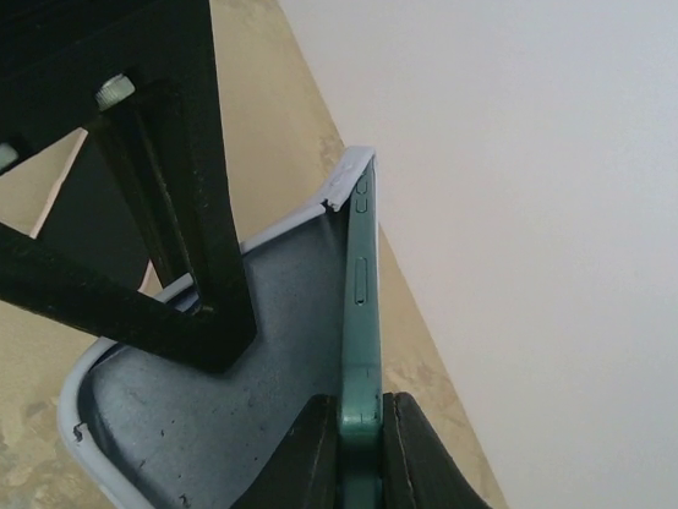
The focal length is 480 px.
Operator: Give me the depth of the point at column 313, row 65. Give it in centimeters.
Robot: ~62.1 centimetres.
Operator: I want to know how far the point at column 306, row 100 is from the camera. Give it in centimeters.
Robot: ~58.9 centimetres.
Operator: Estimate how far from the lens the point at column 551, row 7 is. Give it in centimeters.
Robot: ~42.9 centimetres.
Operator: At what distance from the camera does the point at column 450, row 253 appear, in centimeters?
Robot: ~53.8 centimetres.
